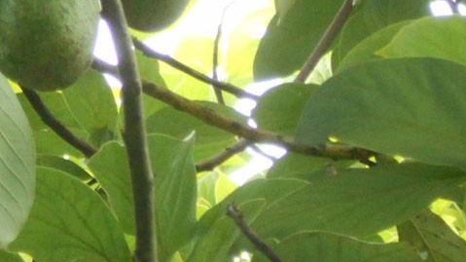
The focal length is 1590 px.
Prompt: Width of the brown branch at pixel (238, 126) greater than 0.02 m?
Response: no

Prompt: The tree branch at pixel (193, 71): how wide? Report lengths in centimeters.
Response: 0.6 cm

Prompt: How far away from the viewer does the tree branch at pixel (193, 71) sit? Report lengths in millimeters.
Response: 1321 mm

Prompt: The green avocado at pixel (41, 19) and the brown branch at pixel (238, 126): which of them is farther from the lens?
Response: the brown branch

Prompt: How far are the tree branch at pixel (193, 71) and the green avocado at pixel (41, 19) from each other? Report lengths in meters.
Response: 0.424 m

